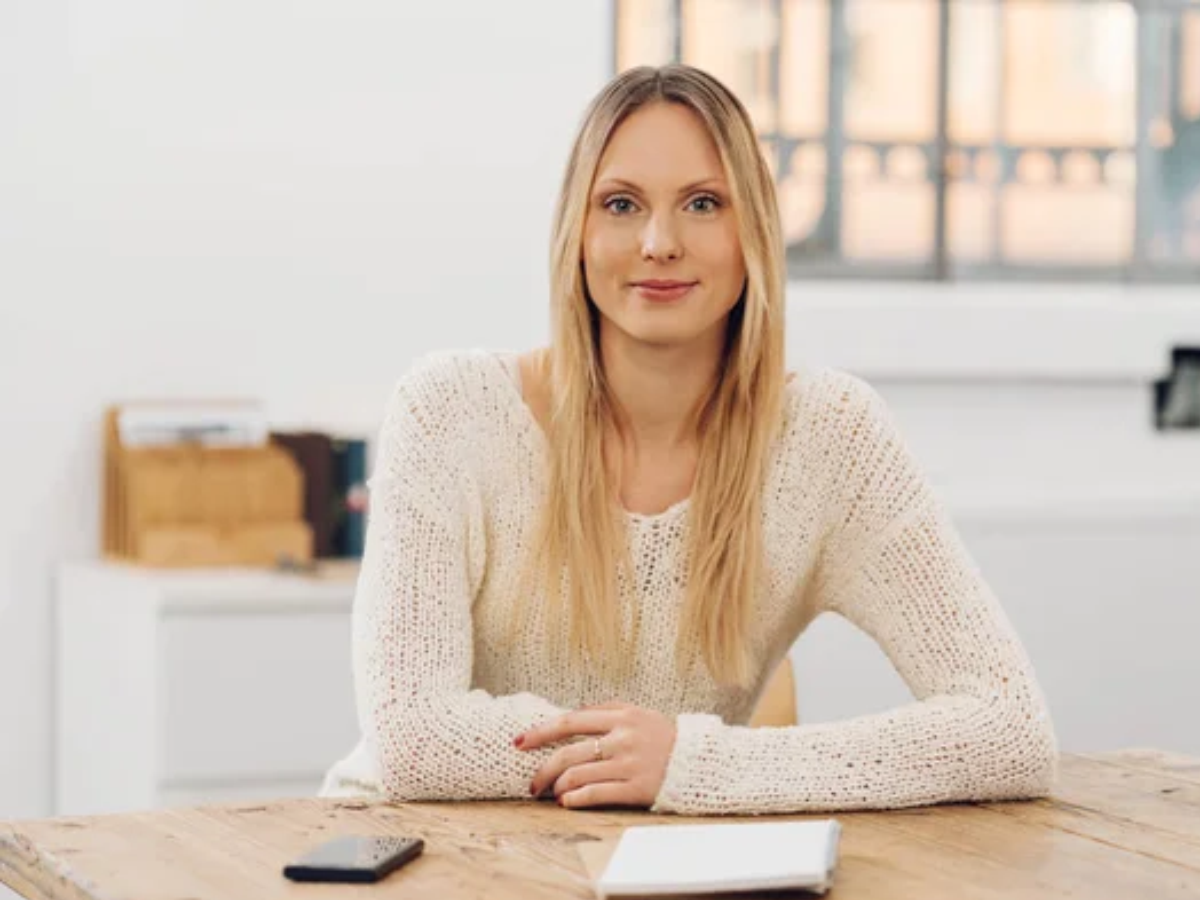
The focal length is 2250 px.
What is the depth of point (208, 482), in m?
3.898
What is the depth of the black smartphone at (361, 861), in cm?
172.2
